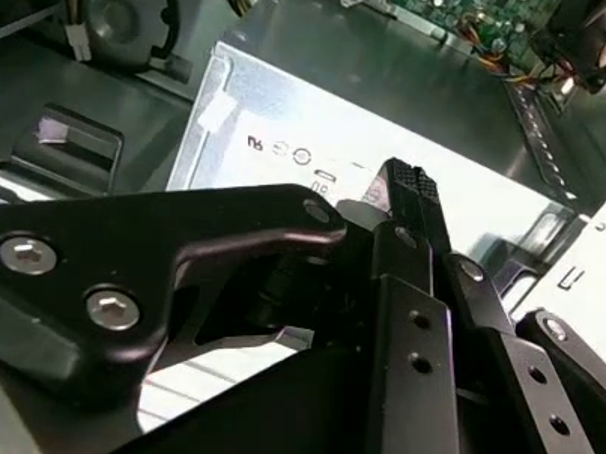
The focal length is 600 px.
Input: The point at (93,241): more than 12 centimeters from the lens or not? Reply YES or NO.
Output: NO.
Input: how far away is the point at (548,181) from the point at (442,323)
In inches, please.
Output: Around 5.9 inches.
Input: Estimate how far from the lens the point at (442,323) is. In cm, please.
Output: Around 9.4 centimeters.
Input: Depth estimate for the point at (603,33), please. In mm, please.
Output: Around 227 millimeters.
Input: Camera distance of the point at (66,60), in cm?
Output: Around 35.4 centimeters.
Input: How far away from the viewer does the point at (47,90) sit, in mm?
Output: Around 325 millimeters.
